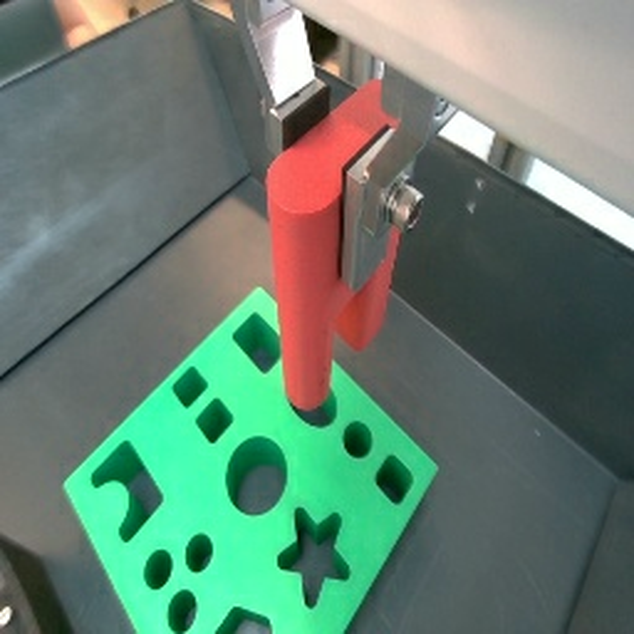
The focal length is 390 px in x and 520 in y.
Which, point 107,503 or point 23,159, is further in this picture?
point 23,159

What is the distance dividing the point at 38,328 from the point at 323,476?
1.196 feet

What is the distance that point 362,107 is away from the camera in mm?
136

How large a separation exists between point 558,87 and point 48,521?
452mm

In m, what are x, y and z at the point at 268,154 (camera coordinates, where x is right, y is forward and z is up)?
(-0.058, 0.542, 0.171)

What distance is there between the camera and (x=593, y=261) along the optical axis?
319 millimetres

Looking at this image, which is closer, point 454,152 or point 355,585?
point 355,585

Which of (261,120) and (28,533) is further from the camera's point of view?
(261,120)

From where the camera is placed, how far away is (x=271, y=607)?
0.934 feet

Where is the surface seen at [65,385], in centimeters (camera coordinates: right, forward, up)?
(-27.5, 43.1, -5.8)

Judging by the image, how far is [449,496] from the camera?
0.37 metres

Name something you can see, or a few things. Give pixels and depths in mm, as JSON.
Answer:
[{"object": "green board", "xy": [236, 484], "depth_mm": 363}, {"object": "red block", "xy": [310, 276], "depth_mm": 128}]

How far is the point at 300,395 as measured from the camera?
0.579ft

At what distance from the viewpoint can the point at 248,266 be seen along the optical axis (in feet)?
1.68

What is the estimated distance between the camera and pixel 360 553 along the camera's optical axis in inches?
11.86

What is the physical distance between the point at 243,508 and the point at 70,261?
1.011ft

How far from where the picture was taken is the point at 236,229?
54.4 centimetres

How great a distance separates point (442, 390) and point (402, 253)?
126 mm
